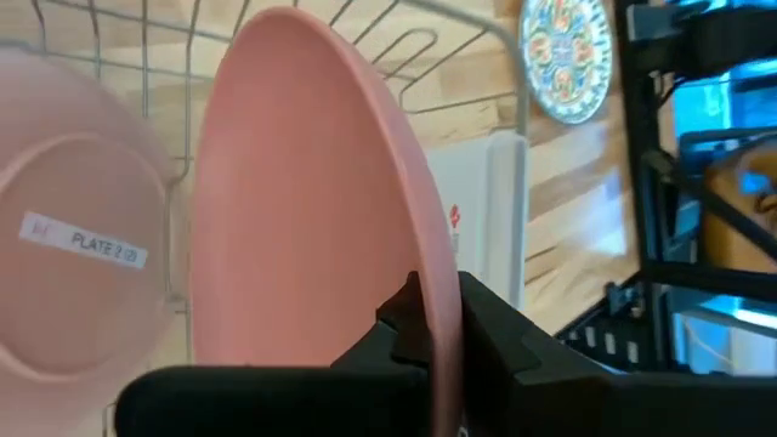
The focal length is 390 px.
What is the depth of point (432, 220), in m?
0.08
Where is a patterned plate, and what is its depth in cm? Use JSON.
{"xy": [565, 28], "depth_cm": 54.7}
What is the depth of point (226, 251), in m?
0.21
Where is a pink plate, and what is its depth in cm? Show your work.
Pixel: (85, 170)
Opposite edges: (86, 78), (86, 414)
Size in the image = 414 - 78 = 336 px
Physical size ≈ 23.6 cm
Distance = focal length · physical size / size in the image = 390 · 23.6 / 336 = 27.4 cm
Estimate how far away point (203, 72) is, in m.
0.31
